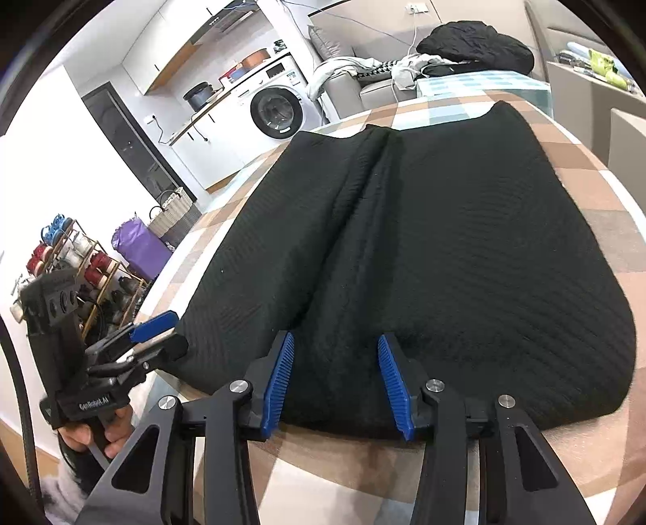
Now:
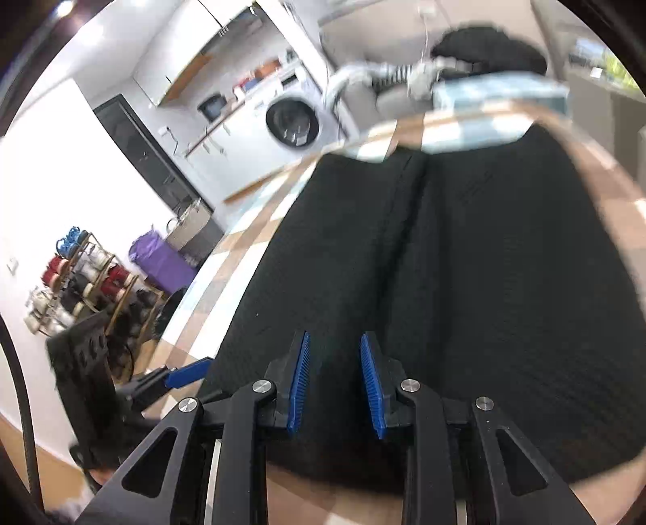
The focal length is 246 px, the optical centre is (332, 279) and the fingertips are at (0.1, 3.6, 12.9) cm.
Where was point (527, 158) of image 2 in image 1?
[486, 132]
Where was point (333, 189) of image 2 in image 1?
[300, 161]
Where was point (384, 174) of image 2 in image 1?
[346, 145]
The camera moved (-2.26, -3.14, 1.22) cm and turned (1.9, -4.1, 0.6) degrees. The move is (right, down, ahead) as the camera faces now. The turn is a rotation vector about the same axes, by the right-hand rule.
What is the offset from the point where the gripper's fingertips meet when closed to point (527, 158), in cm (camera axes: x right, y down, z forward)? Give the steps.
Same point in image 1: (486, 132)
Lens distortion: too large to triangulate
Estimated depth ≈ 16.4 cm
Right of the camera ≈ 19.3 cm
Down from the camera ≈ -11.9 cm
From the fingertips = (right, down, depth) - fingertips = (19.3, -11.9, 16.4) - (0.1, 3.6, 12.9) = (19.2, -15.5, 3.5) cm
Between the fingers? no
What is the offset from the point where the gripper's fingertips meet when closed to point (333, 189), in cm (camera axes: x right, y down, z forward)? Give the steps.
Same point in image 1: (300, 161)
Lens distortion: too large to triangulate
Estimated depth ≈ 28.2 cm
Right of the camera ≈ 0.1 cm
Down from the camera ≈ -10.8 cm
From the fingertips = (right, down, depth) - fingertips = (0.1, -10.8, 28.2) - (0.1, 3.6, 12.9) = (0.0, -14.4, 15.3) cm
Between the fingers? no
